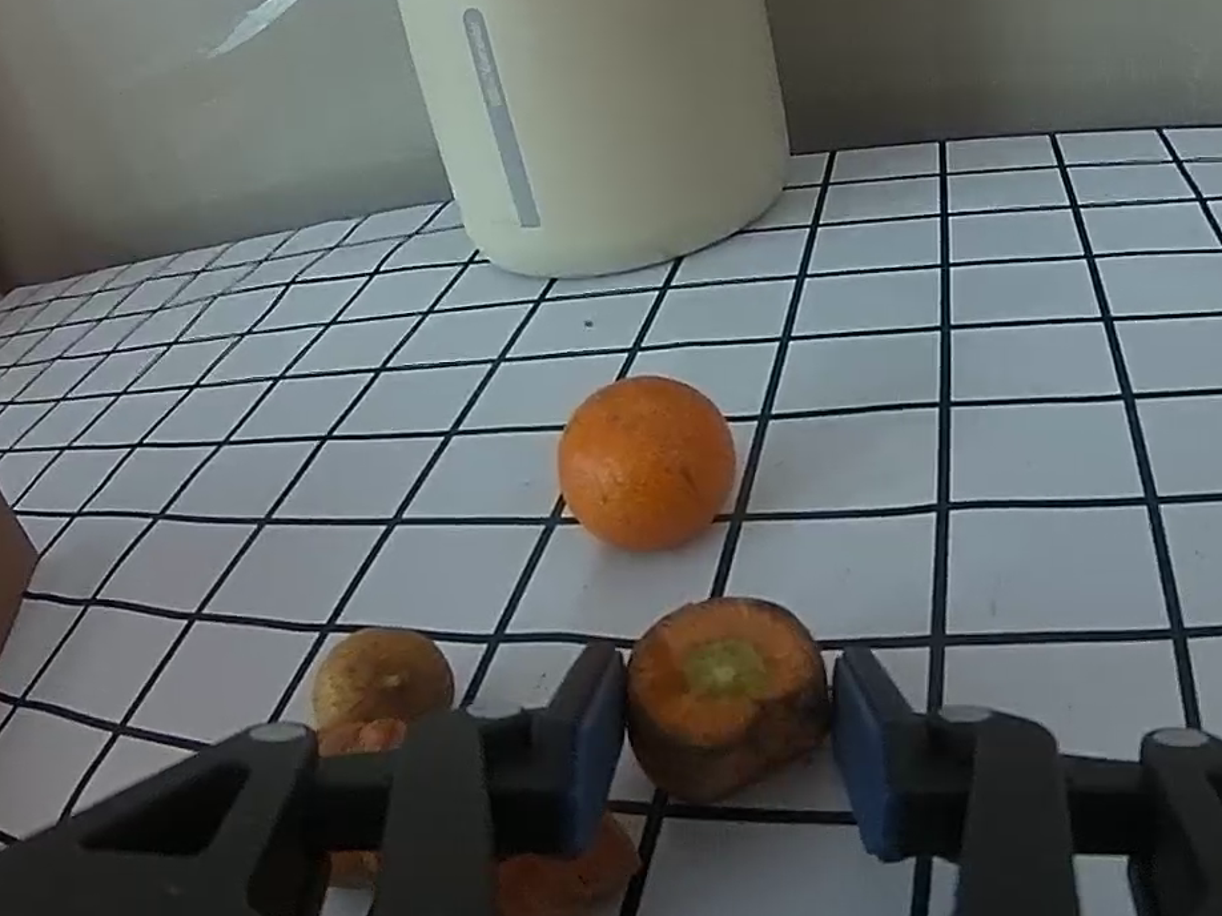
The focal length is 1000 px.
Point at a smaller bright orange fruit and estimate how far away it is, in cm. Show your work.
Pixel: (646, 449)
Edges: (558, 463), (735, 463)
Size in the image = 735 - 558 = 177 px
Real size ≈ 3.9 cm
Distance = focal length · real size / size in the image = 1000 · 3.9 / 177 = 22.0 cm
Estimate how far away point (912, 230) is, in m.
0.333
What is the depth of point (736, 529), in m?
0.225
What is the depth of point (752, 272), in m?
0.331
